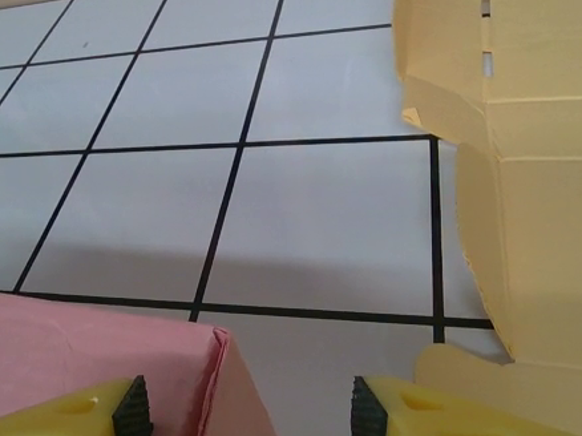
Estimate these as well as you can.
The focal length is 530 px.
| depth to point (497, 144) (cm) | 25.3 |
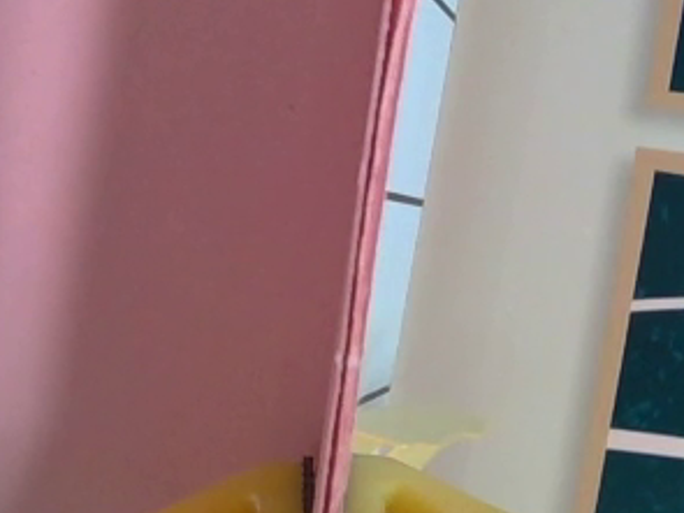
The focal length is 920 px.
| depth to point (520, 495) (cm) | 51.5 |
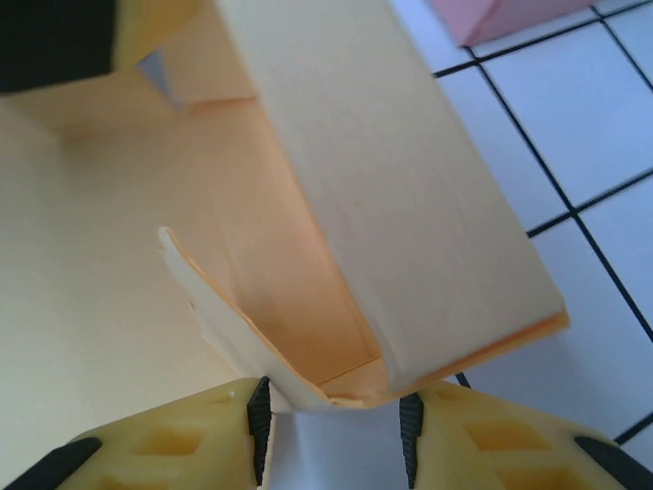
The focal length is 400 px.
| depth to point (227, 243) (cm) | 17.7 |
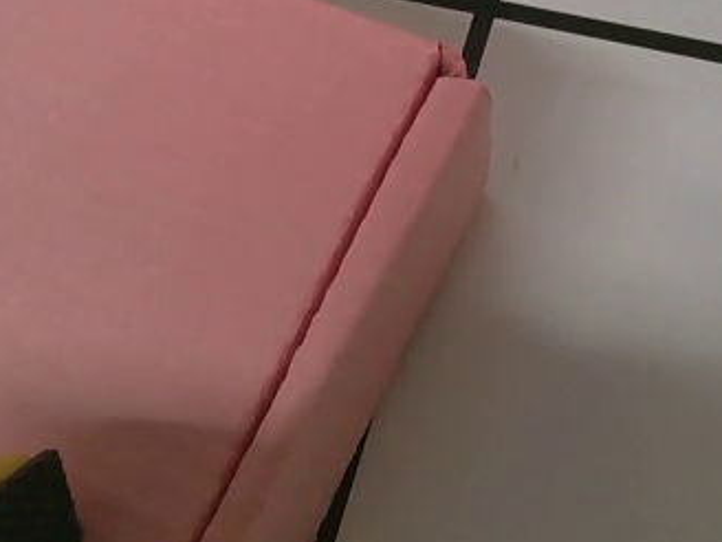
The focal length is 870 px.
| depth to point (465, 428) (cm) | 14.0 |
